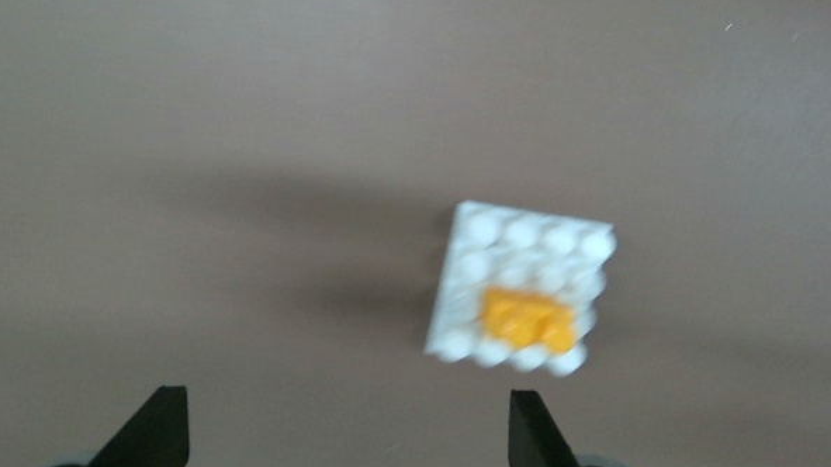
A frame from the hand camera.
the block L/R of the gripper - Right
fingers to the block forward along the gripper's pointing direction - 25.2 cm
